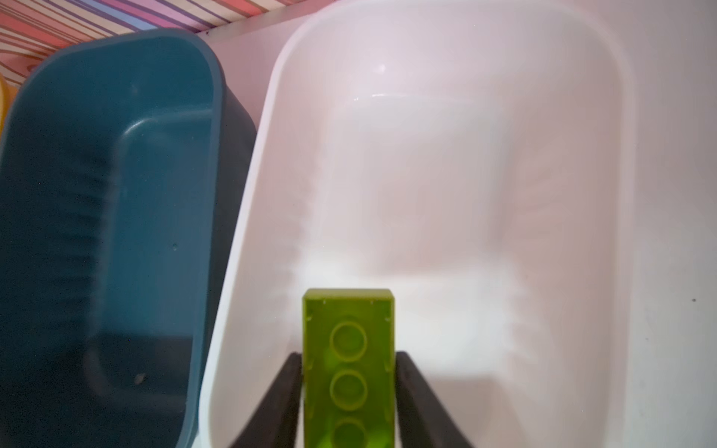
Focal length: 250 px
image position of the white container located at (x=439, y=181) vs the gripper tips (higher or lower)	higher
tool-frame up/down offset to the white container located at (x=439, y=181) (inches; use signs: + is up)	1.4
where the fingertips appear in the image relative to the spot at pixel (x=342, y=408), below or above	above
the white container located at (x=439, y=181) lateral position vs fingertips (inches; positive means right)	2.6
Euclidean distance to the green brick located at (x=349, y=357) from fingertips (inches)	0.6
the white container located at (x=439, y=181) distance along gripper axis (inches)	4.1
